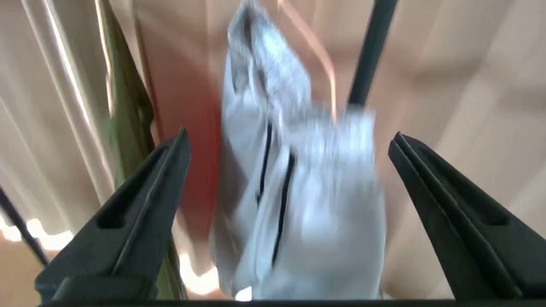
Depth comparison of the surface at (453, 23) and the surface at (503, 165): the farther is the surface at (503, 165).
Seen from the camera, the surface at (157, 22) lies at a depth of 17 inches.
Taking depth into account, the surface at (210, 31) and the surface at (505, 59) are 19 inches apart.
